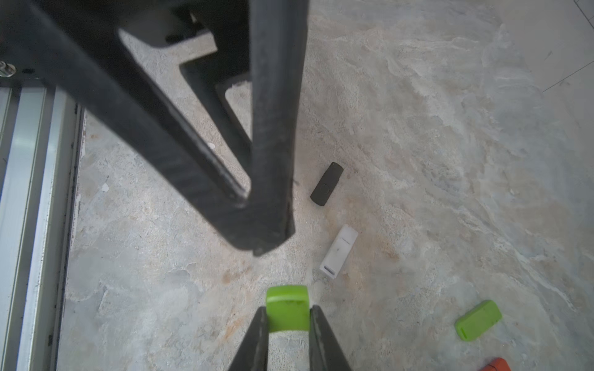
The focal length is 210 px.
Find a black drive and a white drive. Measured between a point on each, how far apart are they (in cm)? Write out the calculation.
Black drive: pixel (327, 187), depth: about 24.3 cm
White drive: pixel (339, 251), depth: about 23.0 cm
Difference across the image: about 6.6 cm
Depth difference = 24.3 - 23.0 = 1.3 cm
Distance = sqrt(difference across the image^2 + depth difference^2) = sqrt(6.6^2 + 1.3^2) = 6.7 cm
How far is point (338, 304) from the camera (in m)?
0.214
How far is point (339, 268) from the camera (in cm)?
22.5
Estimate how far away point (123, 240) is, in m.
0.200
